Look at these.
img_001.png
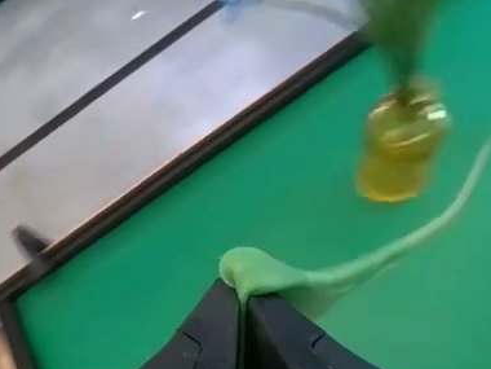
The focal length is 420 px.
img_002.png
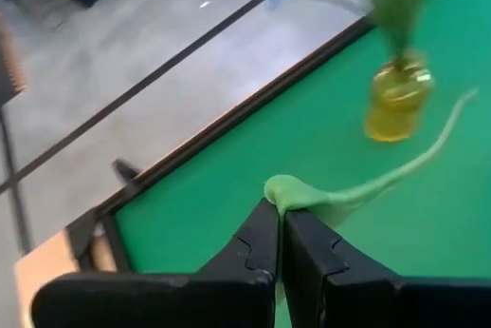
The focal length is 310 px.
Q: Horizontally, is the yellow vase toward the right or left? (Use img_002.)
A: right
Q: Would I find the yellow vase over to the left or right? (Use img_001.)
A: right
